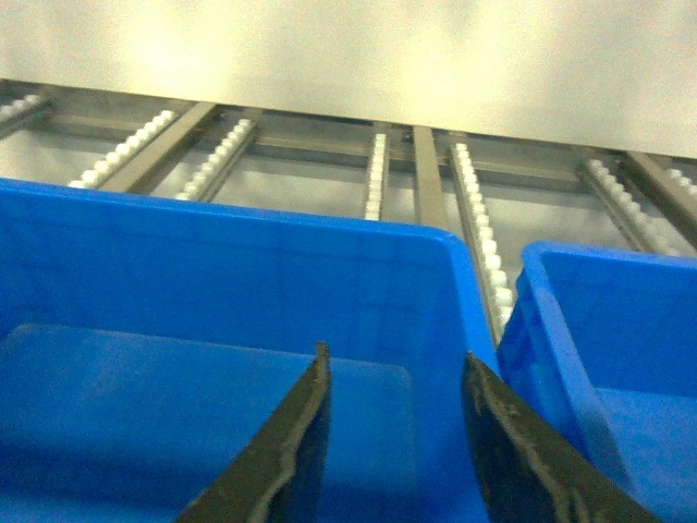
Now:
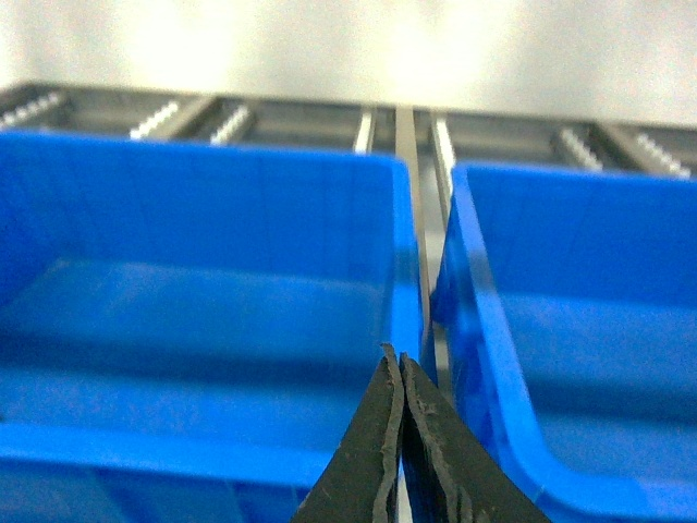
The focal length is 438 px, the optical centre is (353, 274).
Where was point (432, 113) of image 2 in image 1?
[452, 133]
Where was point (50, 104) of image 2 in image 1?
[27, 104]
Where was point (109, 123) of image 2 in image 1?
[93, 129]
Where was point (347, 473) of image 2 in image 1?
on the gripper
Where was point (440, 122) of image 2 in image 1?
[460, 143]
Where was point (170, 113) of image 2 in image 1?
[163, 121]
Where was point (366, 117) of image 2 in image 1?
[380, 134]
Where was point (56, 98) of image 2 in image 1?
[34, 98]
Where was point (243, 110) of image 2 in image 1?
[244, 123]
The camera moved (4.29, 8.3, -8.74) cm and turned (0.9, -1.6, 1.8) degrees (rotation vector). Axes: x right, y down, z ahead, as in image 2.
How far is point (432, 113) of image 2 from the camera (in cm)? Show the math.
In image 1: (452, 133)
Lens distortion: small
Without the rotation = (452, 133) rotated by (-0.9, 1.6, -1.8) degrees = (460, 136)
Disparity in x = 460 − 432 = 28 px
Pixels from centre = 460 − 353 = 107 px
Depth = (focal length × move right − pixels from centre × move ahead) ÷ disparity = (438 × 4.29 − 107 × (-8.74)) ÷ 28 = (1879.02 − (-935.18)) ÷ 28 = 2814.2 ÷ 28 = 100.5 cm
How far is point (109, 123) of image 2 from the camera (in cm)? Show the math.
In image 1: (93, 129)
Lens distortion: small
Without the rotation = (93, 129) rotated by (-0.9, 1.6, -1.8) degrees = (106, 147)
Disparity in y = 147 − 123 = 24 px
Pixels from centre = 147 − 274 = -127 px
Depth = (focal length × move down − pixels from centre × move ahead) ÷ disparity = (438 × 8.3 − (-127) × (-8.74)) ÷ 24 = (3635.4 − 1109.98) ÷ 24 = 2525.42 ÷ 24 = 105.2 cm
